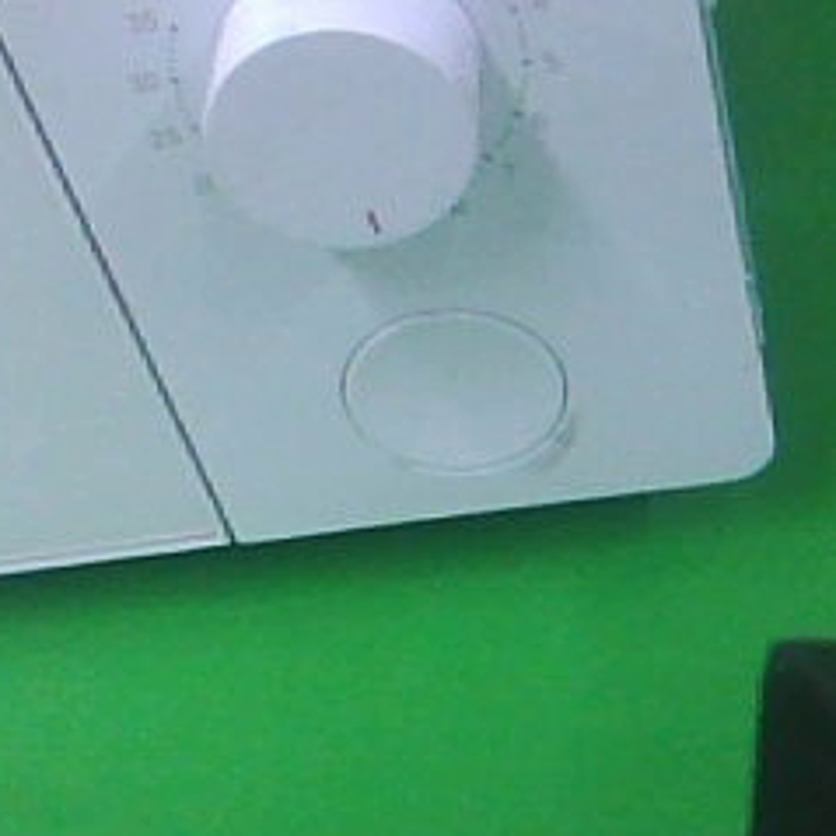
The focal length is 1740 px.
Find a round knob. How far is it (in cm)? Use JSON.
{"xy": [348, 68], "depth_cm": 22.1}
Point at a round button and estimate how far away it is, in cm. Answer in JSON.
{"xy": [456, 390], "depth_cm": 27.7}
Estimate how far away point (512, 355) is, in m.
0.27
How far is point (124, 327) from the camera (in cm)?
27.6
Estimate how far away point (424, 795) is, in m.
0.28
